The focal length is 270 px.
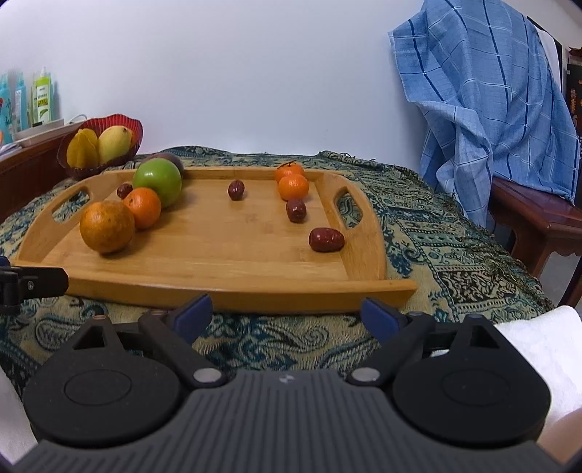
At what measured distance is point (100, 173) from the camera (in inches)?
17.23

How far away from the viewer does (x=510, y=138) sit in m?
0.541

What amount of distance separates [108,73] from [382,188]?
0.813 metres

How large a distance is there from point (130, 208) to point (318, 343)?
0.675 ft

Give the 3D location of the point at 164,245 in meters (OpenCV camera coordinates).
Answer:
(-0.113, 0.012, 0.230)

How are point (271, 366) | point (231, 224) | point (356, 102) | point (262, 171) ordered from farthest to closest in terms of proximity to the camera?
point (356, 102) → point (262, 171) → point (231, 224) → point (271, 366)

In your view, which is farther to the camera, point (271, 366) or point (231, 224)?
point (231, 224)

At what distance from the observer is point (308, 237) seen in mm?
256

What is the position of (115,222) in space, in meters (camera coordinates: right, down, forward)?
(-0.142, -0.008, 0.191)

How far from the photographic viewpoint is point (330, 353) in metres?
0.160

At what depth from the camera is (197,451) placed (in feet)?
0.109

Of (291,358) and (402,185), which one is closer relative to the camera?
(291,358)

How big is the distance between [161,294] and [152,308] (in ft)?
0.073

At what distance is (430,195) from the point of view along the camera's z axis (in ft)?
1.415

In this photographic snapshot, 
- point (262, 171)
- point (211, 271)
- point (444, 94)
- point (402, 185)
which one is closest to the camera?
point (211, 271)

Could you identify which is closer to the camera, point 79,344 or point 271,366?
point 79,344

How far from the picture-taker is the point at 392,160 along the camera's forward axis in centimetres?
73.7

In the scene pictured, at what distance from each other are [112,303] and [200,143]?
2.011 ft

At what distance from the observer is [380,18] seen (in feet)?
1.763

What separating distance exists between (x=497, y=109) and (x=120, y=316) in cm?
84.2

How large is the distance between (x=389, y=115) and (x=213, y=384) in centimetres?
78.1

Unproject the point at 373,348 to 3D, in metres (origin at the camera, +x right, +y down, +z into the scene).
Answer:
(0.057, 0.077, 0.163)

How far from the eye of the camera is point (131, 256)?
212mm
